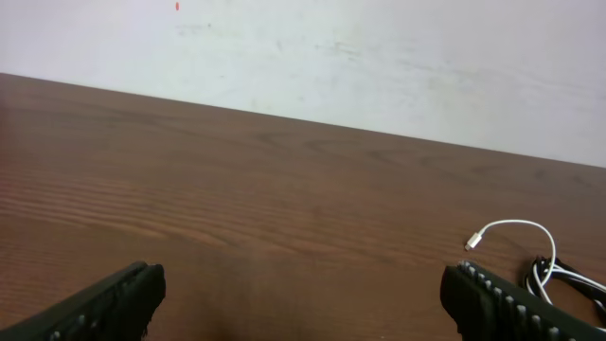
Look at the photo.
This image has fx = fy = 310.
**Question:** What's the distance from my viewpoint to the wall @ (379, 57)?
**Answer:** ~54.2 centimetres.

**Question:** Camera distance of point (147, 239)?
**Answer:** ~30.1 centimetres.

**Question:** Determine the additional camera distance of point (539, 97) over point (127, 292).
**Answer:** ~50.5 centimetres.

**Question:** If I'm looking through this camera, how far away is point (553, 74)?
**Answer:** ~56.4 centimetres.

